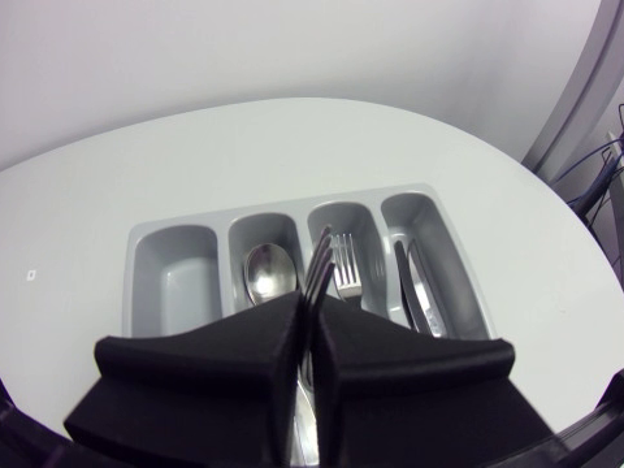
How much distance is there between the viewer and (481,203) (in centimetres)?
33.8

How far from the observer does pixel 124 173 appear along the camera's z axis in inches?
13.45

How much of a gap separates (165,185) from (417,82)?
46.5 centimetres

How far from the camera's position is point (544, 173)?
0.377 metres

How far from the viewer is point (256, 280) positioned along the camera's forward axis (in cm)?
24.6

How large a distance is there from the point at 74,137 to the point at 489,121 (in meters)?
0.894

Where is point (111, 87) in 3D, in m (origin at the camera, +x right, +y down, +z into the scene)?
(-0.319, -0.227, 0.346)

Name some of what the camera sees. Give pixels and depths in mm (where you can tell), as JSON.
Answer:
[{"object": "fork", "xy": [320, 260]}, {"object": "organizer", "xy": [172, 281], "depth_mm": 264}]

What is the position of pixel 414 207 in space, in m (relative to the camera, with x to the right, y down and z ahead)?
(0.099, -0.025, 0.275)

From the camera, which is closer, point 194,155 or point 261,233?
point 261,233

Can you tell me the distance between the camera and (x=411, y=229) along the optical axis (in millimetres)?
295

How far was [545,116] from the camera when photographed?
58.4cm

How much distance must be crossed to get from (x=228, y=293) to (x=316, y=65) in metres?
0.383

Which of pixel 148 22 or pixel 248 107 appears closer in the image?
pixel 148 22

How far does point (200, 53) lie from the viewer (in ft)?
1.159

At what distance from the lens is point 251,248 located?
0.848ft

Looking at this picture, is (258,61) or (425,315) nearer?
(425,315)

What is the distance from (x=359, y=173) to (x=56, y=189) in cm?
45.1
